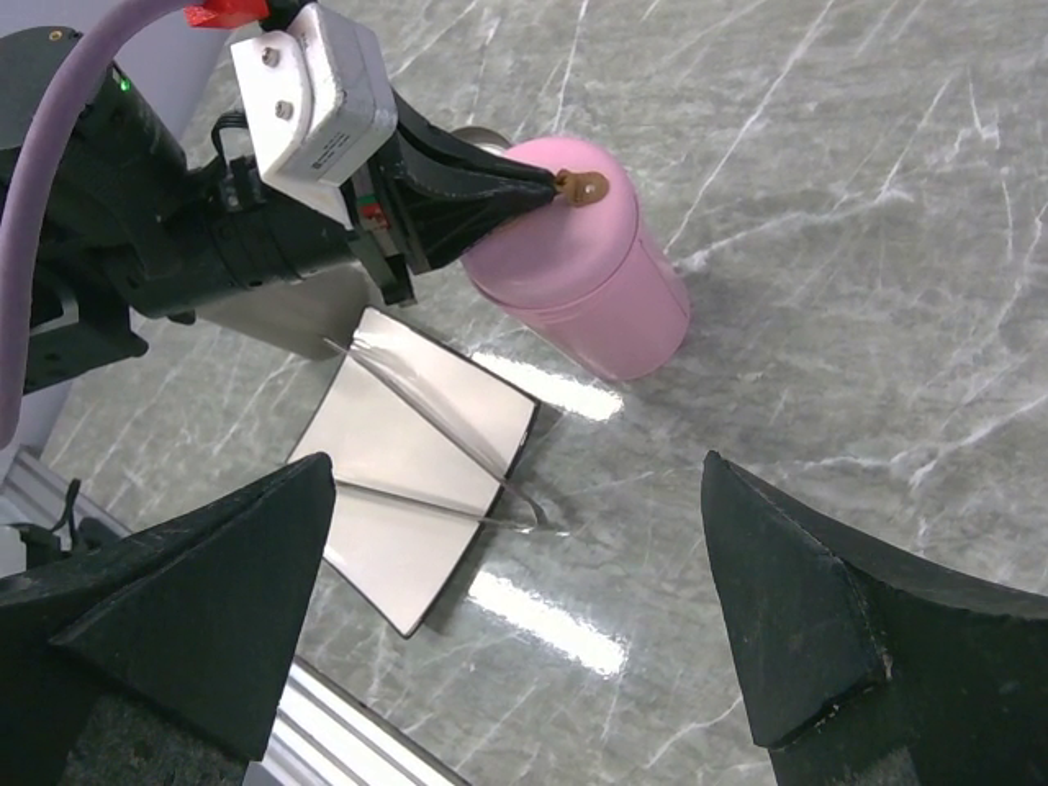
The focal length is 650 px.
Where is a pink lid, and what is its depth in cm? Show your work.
Position in the image: (559, 252)
Endpoints: (524, 307), (592, 144)
Size in pixels = √((592 − 524)² + (307 − 144)²) = 177 px
True size ≈ 9.9 cm
Depth = focal length × true size / size in pixels = 650 × 9.9 / 177 = 36.4 cm
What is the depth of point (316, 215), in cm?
27.8
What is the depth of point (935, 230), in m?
0.432
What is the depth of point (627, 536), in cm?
47.2
